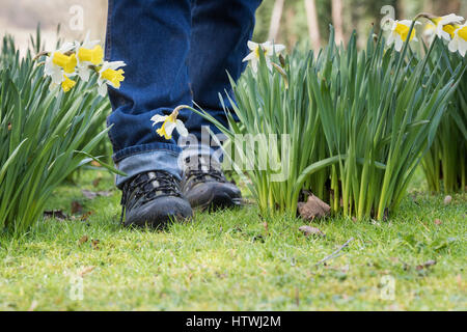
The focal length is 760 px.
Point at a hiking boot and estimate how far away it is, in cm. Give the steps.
Position in the image: (154, 200)
Edges: (121, 200), (189, 203)
Size in the image = √((189 - 121)² + (203 - 200)²) = 68 px
Actual size ≈ 11.7 cm
Depth = focal length × actual size / size in the image = 760 × 11.7 / 68 = 130.8 cm
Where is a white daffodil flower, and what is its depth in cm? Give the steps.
Position in the image: (87, 56)
Edges: (83, 80), (88, 31)
Size in the image = √((88 - 83)² + (80 - 31)²) = 49 px
Actual size ≈ 7.9 cm
Depth = focal length × actual size / size in the image = 760 × 7.9 / 49 = 122.5 cm
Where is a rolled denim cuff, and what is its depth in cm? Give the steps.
Position in the image: (148, 164)
Edges: (118, 169), (179, 160)
Size in the image = √((179 - 118)² + (169 - 160)²) = 62 px
Actual size ≈ 10.7 cm
Depth = focal length × actual size / size in the image = 760 × 10.7 / 62 = 131.2 cm
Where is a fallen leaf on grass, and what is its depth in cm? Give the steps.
Position in the image: (313, 209)
Edges: (298, 209), (330, 208)
Size in the image = √((330 - 298)² + (209 - 208)²) = 32 px
Actual size ≈ 5.5 cm
Depth = focal length × actual size / size in the image = 760 × 5.5 / 32 = 130.6 cm
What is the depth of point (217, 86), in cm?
155.8
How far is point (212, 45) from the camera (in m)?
1.538
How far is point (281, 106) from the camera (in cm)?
129.6
